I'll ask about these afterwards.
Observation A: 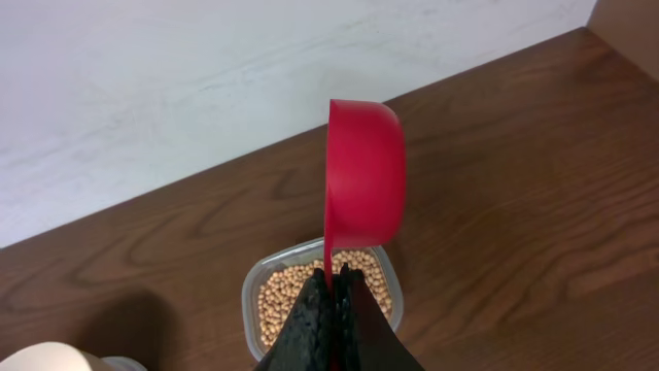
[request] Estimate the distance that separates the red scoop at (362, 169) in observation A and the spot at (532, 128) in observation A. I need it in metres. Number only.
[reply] 0.471
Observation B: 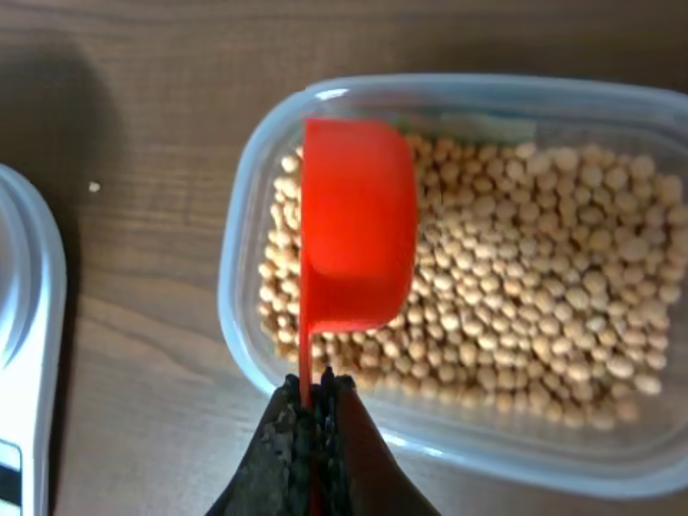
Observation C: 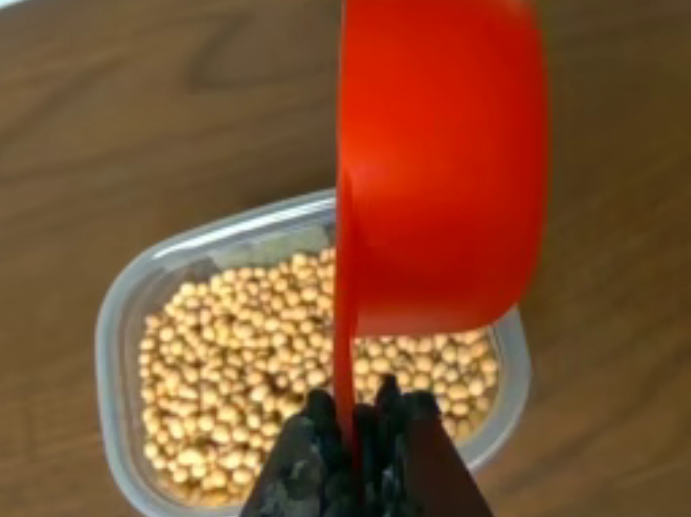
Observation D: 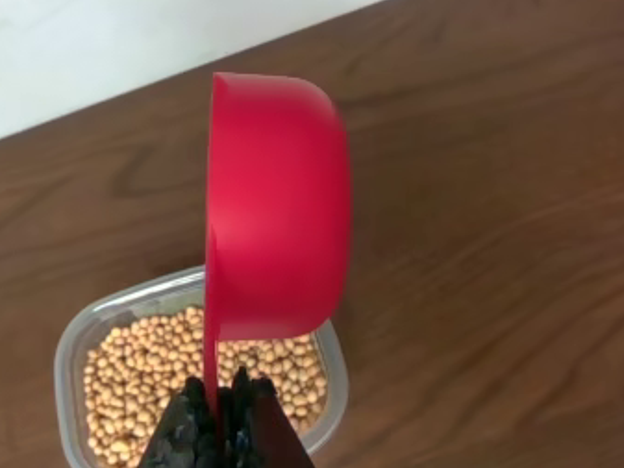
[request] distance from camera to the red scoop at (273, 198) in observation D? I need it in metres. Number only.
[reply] 0.092
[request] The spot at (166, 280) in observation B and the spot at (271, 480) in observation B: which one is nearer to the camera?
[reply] spot at (271, 480) in observation B
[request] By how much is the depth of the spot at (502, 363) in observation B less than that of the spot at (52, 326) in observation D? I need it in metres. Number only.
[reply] 0.248
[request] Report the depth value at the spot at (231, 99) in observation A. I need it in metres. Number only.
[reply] 0.455
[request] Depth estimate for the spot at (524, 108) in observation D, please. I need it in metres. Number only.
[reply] 0.480
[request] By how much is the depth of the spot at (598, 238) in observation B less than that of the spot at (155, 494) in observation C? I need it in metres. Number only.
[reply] 0.166
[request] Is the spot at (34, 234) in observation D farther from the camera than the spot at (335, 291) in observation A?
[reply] Yes.
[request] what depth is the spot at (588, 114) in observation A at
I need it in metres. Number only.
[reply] 0.457
